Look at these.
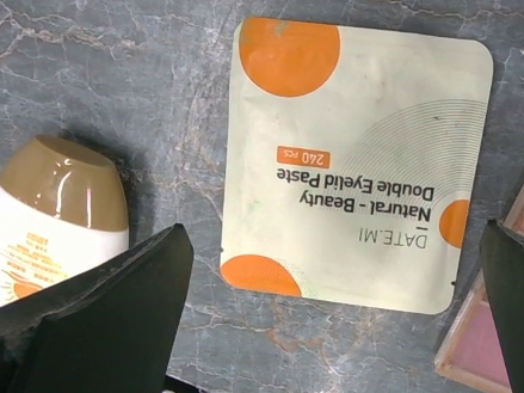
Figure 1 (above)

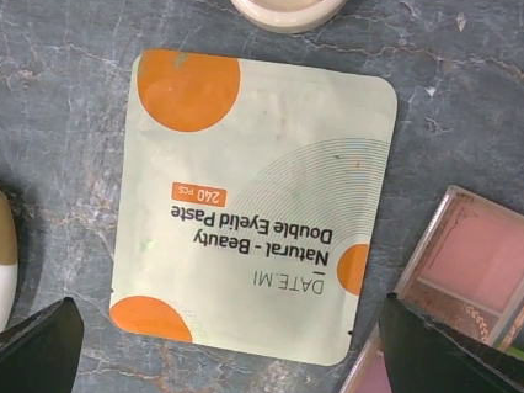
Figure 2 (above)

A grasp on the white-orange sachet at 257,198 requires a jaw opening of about 9.9 cm.
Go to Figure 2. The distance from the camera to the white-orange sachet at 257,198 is 20.3 cm.
